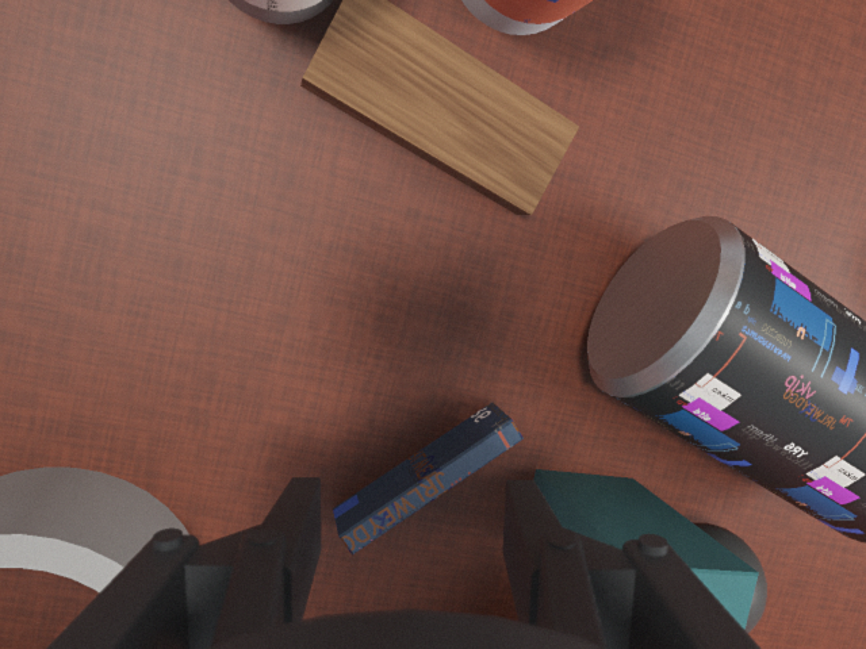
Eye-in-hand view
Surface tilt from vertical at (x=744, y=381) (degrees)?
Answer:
71
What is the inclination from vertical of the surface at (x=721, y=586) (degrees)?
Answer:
90
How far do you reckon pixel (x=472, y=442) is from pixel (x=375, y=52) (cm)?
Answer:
12.7
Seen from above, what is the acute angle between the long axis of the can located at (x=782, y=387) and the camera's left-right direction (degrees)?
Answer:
32
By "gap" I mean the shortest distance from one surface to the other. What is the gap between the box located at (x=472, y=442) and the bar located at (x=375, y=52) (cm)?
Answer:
6.7
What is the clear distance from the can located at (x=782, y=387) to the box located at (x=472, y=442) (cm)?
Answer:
3.0
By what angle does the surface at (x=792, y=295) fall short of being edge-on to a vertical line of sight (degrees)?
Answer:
55
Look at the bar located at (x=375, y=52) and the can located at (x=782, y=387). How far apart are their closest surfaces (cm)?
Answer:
4.2
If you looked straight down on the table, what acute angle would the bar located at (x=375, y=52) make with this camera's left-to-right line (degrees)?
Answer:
29
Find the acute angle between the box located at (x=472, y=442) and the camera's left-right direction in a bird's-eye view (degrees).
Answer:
31
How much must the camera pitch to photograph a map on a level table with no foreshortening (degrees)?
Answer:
16
